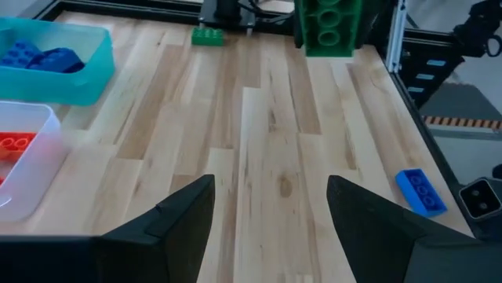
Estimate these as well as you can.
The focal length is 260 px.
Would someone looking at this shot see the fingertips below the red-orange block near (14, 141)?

Yes.

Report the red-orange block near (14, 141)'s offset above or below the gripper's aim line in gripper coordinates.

Shift 49 millimetres down.

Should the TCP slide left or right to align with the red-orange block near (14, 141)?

Hmm, left.

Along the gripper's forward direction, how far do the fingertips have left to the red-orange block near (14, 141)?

Roughly 200 millimetres ahead of the tips.

